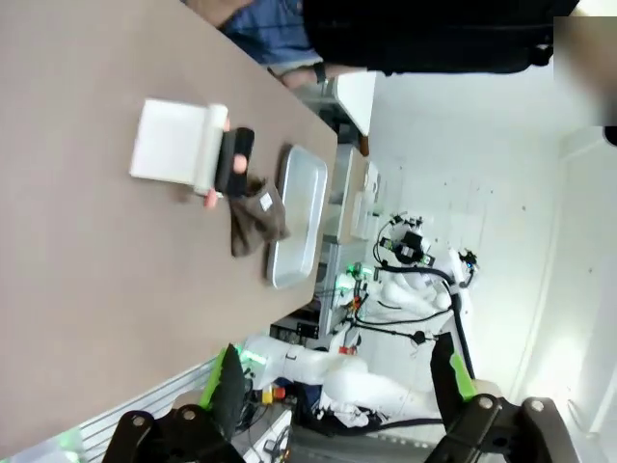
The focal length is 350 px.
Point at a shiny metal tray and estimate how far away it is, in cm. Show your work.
Location: (303, 180)
Edges: (286, 286), (307, 152)
Size in pixels = sqrt((307 - 286)^2 + (286 - 152)^2) = 136 px
True size ≈ 36.0 cm
Depth = focal length * true size / size in pixels = 350 * 36.0 / 136 = 92.6 cm
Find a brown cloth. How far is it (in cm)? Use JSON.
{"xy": [257, 212], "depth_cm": 65.0}
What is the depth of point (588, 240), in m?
2.525
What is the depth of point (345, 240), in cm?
224.3
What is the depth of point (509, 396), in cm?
327.0
